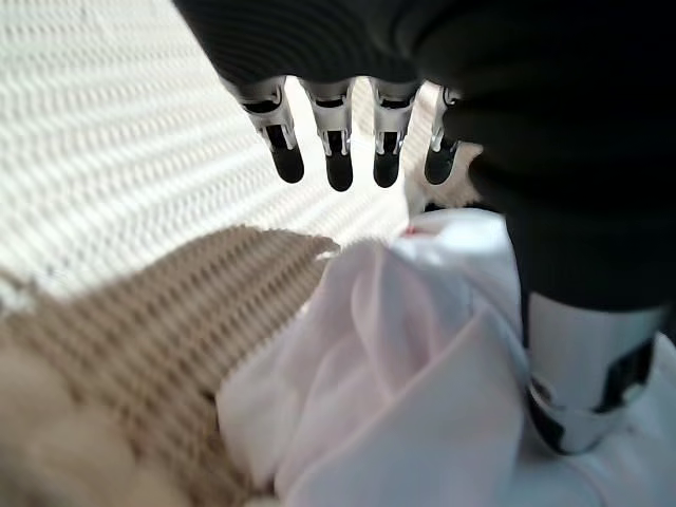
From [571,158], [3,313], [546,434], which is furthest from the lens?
[3,313]

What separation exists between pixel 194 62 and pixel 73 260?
18.1 centimetres

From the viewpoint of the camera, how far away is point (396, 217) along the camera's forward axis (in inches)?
11.44

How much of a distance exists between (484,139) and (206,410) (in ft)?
0.468

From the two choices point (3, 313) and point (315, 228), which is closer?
point (3, 313)

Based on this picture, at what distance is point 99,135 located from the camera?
173mm

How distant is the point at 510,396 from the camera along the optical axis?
0.318 ft

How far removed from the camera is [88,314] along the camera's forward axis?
13.3cm

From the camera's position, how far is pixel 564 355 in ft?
0.219

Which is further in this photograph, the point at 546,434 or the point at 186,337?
the point at 186,337

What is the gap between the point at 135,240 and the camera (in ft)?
0.513

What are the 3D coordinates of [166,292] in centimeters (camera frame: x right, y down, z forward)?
(-8.3, 0.9, 15.3)

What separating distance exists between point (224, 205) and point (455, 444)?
16.7 centimetres

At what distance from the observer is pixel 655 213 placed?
44mm

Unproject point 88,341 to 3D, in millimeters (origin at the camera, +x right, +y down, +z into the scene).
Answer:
(-100, 27, 129)

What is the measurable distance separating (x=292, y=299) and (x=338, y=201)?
0.337ft

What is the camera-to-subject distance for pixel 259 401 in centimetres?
14.8

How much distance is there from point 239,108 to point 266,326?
0.172 meters

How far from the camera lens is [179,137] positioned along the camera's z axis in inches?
7.91

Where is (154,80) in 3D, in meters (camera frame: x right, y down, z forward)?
(-0.123, -0.123, 0.213)

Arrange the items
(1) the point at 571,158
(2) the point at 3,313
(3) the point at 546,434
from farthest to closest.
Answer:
(2) the point at 3,313, (3) the point at 546,434, (1) the point at 571,158
